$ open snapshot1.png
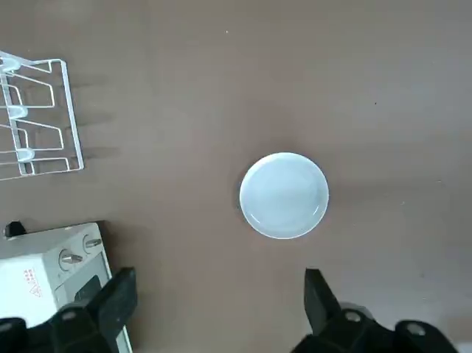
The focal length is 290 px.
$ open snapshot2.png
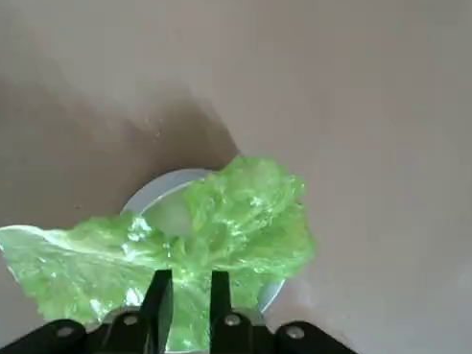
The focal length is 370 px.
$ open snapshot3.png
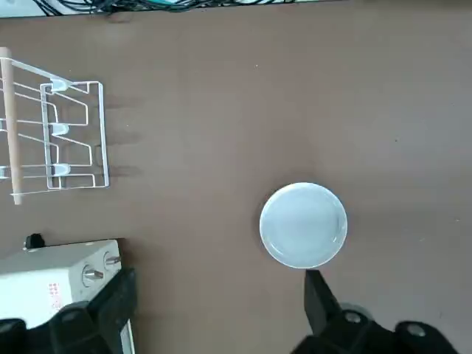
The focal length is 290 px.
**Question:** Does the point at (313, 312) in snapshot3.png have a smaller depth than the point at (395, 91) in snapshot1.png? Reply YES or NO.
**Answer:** YES

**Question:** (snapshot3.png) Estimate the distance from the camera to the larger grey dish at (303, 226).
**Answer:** 24.5 inches

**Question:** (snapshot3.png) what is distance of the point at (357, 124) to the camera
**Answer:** 24.0 inches

